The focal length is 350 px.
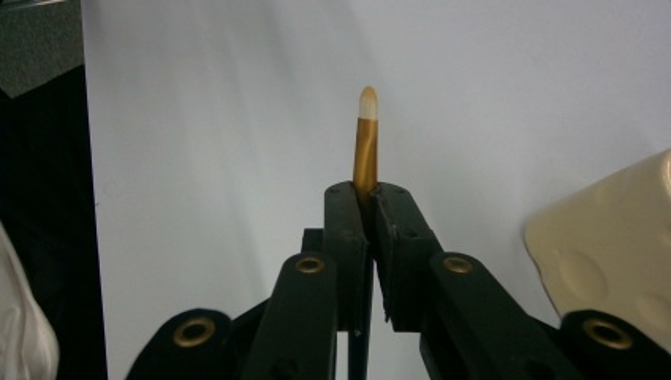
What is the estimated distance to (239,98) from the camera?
0.873ft

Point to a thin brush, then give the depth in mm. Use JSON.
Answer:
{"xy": [364, 143], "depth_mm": 89}

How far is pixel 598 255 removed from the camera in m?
0.164

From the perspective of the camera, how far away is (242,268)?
224 mm

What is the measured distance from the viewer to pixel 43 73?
1.068 meters

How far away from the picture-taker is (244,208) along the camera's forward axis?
238 mm

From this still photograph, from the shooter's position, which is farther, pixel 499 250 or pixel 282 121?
pixel 282 121

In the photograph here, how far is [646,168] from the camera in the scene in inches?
5.42

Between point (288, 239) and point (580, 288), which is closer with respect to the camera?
point (580, 288)

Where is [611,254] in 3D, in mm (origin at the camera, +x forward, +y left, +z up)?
(157, -128, -30)

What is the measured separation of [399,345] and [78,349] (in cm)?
21.4

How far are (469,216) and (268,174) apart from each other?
14.3cm

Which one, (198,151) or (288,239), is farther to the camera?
(198,151)

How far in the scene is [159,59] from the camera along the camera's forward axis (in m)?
0.278

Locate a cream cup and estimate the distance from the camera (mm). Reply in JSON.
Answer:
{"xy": [608, 238], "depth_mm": 157}

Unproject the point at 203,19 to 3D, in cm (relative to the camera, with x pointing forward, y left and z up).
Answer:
(29.1, 11.2, 14.4)

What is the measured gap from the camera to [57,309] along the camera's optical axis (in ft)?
0.830

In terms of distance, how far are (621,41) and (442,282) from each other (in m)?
0.345

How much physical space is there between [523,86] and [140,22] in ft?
1.052
